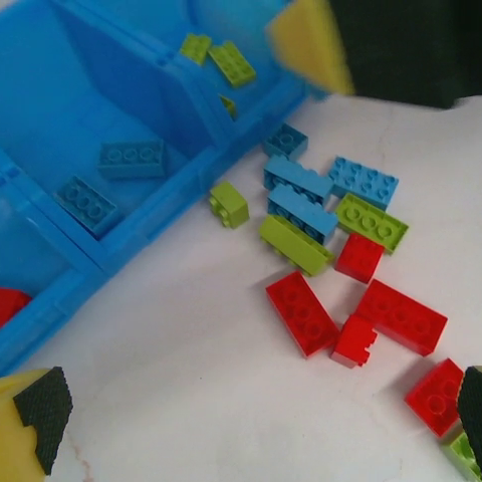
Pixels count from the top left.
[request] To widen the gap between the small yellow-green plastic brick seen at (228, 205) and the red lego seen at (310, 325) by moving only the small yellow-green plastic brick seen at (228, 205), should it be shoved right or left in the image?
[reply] Left
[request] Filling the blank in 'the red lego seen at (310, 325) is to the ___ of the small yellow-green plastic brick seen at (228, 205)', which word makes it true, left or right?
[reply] Right
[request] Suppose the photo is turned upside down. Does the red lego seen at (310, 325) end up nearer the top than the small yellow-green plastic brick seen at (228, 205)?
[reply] Yes
